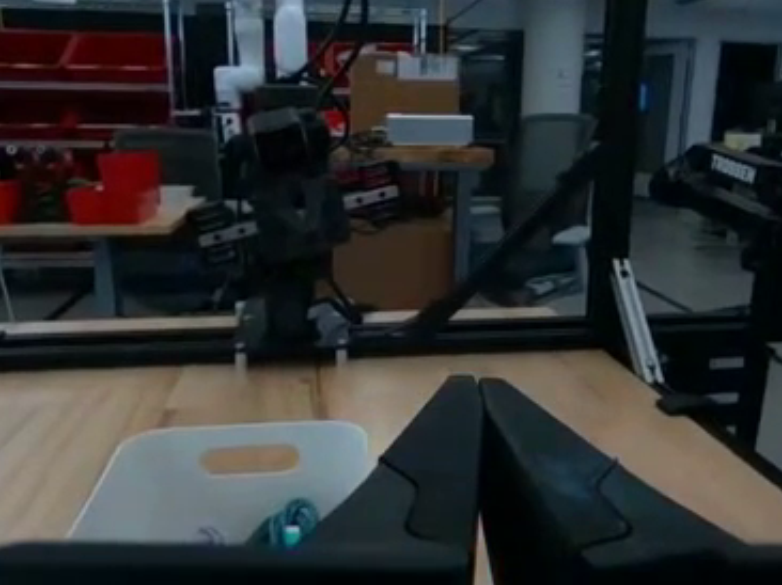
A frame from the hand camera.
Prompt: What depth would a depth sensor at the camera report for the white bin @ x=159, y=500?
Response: 0.388 metres

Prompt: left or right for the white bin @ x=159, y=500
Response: Left

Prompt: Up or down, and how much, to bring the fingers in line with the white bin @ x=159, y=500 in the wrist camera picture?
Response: 0.185 metres down

